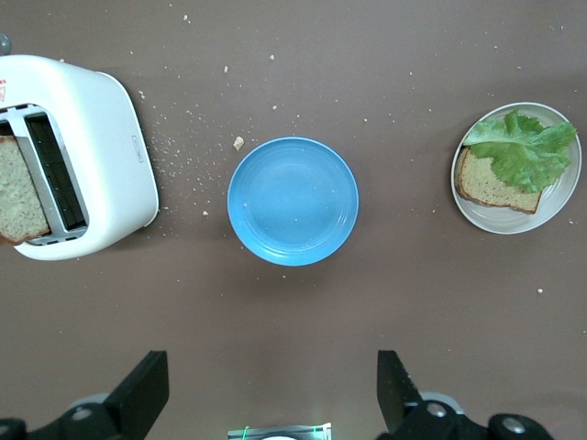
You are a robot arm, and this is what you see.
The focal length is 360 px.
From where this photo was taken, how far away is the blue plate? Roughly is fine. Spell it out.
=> five hundred forty-nine millimetres
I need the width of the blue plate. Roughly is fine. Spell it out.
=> one hundred ninety-seven millimetres
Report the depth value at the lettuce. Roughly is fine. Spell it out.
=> five hundred two millimetres
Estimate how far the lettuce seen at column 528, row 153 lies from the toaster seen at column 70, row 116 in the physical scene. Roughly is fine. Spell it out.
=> five hundred eighty-five millimetres
